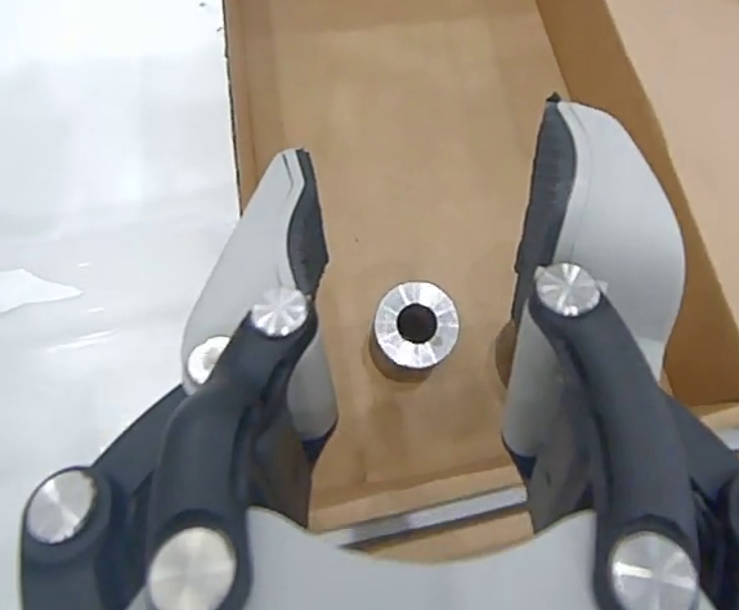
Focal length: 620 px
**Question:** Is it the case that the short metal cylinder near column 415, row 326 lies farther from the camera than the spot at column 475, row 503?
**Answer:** yes

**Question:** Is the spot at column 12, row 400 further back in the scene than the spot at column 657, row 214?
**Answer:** yes

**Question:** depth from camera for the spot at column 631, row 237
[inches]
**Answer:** 3.7 inches

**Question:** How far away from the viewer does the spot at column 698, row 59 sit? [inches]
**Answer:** 13.2 inches

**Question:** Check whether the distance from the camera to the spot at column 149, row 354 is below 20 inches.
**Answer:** yes

